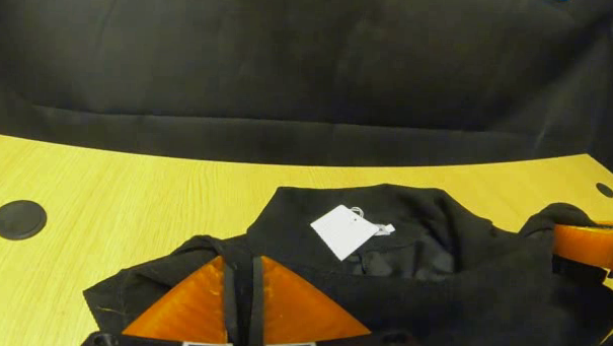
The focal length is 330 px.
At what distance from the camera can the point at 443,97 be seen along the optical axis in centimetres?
44.8

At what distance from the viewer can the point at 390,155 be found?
476mm

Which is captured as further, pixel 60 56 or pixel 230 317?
pixel 60 56

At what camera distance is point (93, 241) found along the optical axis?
0.185 meters

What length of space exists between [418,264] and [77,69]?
464 millimetres

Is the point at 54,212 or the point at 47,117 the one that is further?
the point at 47,117

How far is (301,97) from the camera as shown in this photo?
409 mm

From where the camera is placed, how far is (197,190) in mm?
260

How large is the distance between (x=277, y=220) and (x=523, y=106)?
527 millimetres

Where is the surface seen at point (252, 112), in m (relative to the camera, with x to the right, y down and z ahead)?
(-0.070, -0.090, 0.408)

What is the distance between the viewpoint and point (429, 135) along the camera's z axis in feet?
1.576

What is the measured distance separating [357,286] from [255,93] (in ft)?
0.980

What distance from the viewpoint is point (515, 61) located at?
0.443m

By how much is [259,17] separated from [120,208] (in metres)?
0.290

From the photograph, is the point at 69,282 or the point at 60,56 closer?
the point at 69,282

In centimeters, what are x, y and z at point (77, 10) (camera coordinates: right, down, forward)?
(-29.1, -22.3, 28.1)

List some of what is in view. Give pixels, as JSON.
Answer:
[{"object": "yellow wooden worktop", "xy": [8, 283]}]

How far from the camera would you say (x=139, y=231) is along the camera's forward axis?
0.206 m
